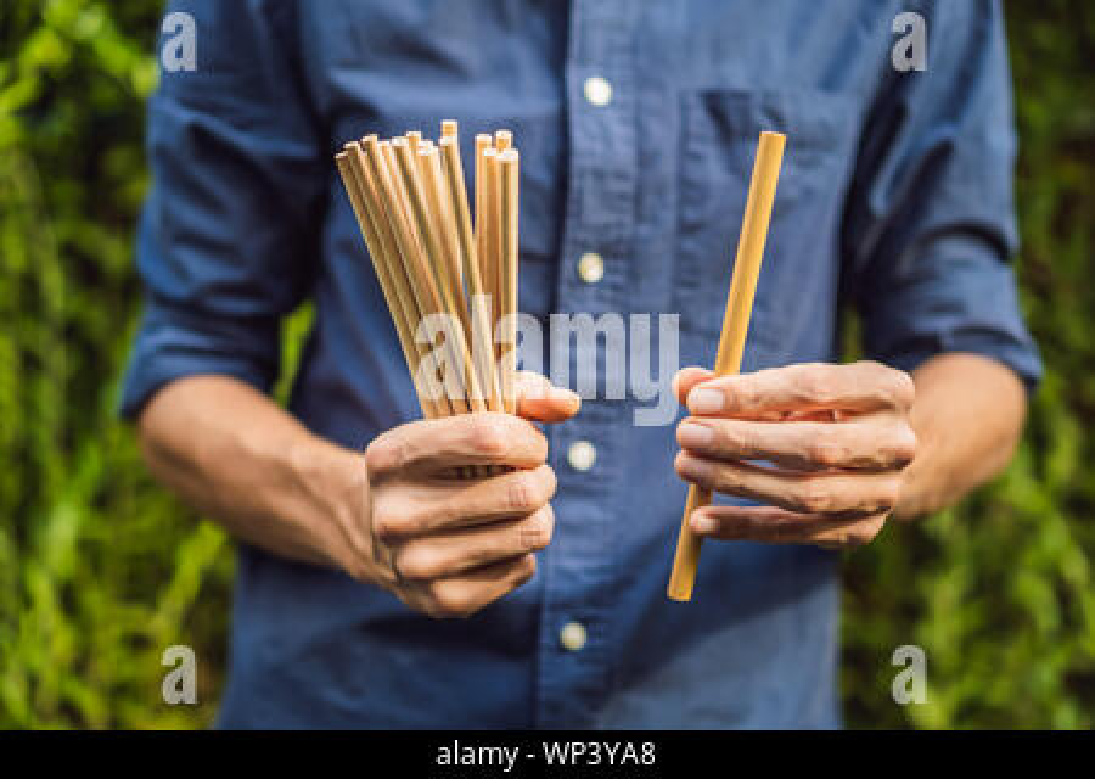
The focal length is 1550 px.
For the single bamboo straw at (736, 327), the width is 0.3 in.
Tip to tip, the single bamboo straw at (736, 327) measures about 7.7 in.
